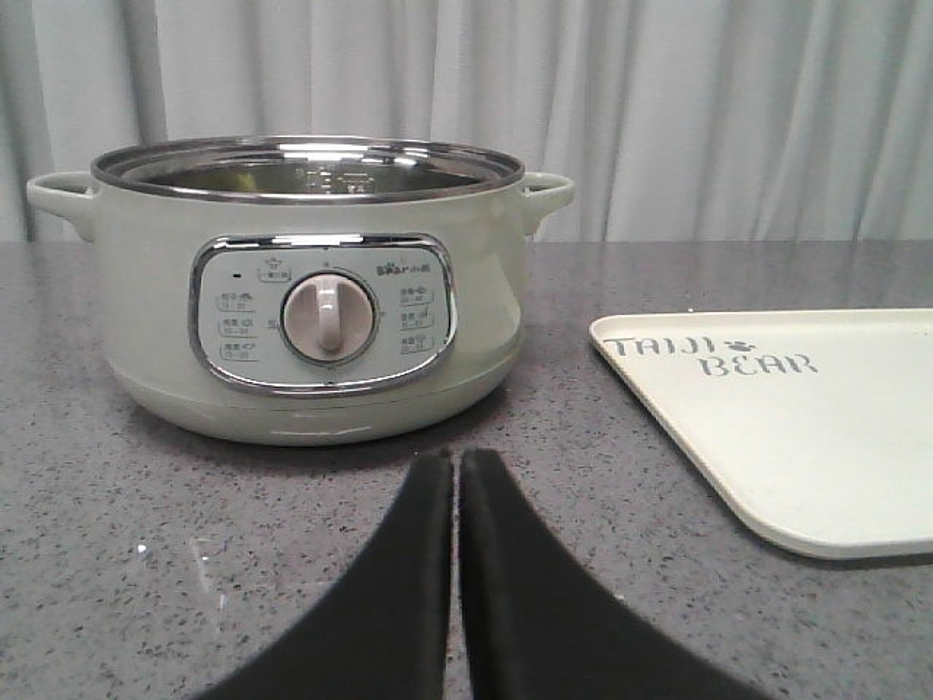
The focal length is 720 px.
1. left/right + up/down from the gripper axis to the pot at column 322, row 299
You'd move 51 mm to the left and 32 mm down.
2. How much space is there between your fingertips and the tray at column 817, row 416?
approx 363 mm
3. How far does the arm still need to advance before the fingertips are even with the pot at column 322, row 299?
187 mm more.
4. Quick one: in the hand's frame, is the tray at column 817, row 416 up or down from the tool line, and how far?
You'd move 132 mm down.
